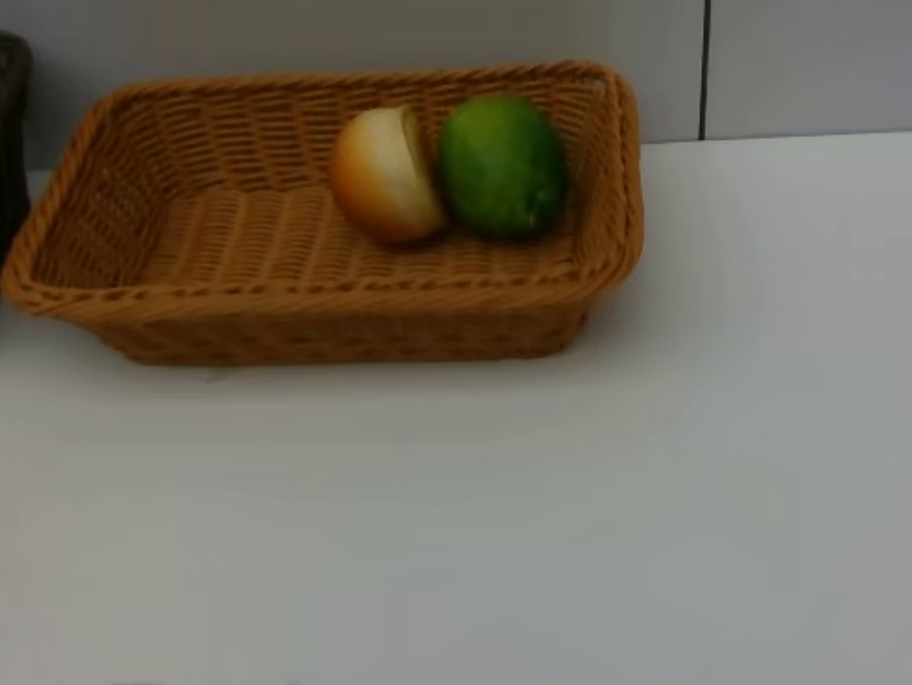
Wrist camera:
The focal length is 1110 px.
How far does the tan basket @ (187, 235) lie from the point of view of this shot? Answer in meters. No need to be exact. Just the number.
0.61
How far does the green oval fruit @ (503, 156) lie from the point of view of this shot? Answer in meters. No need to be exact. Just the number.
0.55
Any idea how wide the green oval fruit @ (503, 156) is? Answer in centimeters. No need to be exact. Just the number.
6
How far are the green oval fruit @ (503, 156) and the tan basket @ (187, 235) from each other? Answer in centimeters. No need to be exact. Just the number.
19
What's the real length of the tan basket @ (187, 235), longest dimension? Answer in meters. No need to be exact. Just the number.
0.29
